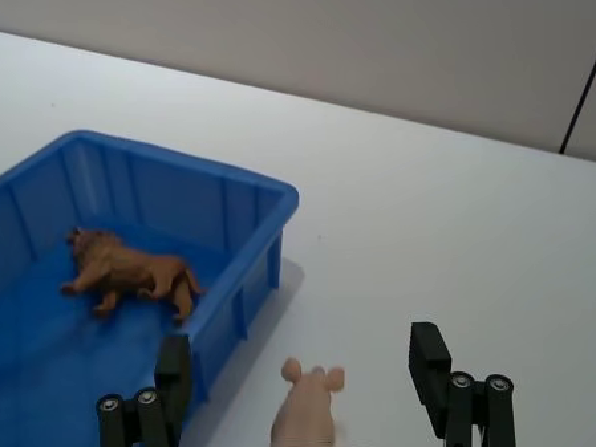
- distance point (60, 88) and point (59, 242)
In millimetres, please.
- about 278 millimeters
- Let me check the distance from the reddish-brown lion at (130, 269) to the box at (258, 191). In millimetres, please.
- about 94 millimeters
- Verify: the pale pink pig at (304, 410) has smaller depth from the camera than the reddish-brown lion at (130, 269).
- yes
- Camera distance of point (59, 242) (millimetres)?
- about 375 millimeters
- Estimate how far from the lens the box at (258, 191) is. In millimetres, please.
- about 332 millimeters
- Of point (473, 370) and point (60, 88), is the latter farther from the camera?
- yes
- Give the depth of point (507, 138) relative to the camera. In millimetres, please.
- about 532 millimeters
